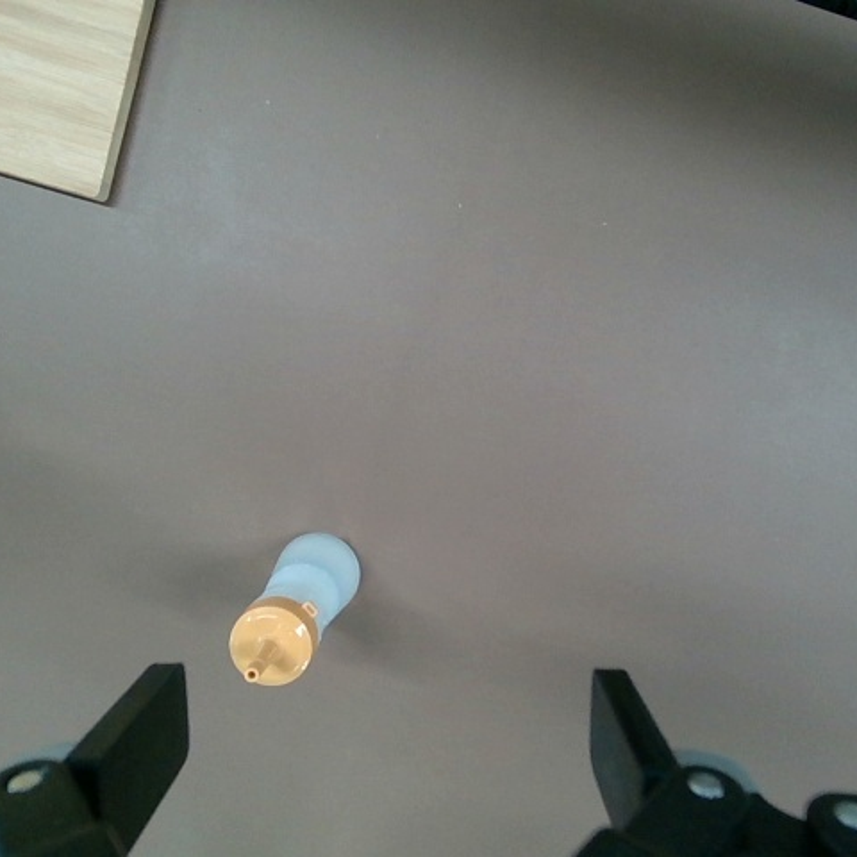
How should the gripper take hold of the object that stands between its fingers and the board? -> Gently around the sides of its body
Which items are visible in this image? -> A capped bottle, a wooden board, and black gripper fingers
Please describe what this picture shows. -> The picture shows a plain greyish-brown surface seen from above, with a light blue bottle with an orange-yellow cap standing on it, a pale wooden board in one corner, and black gripper fingers at the lower edge.
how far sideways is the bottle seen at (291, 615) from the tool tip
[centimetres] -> left 8.0 cm
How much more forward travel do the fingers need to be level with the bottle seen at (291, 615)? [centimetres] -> 26.3 cm
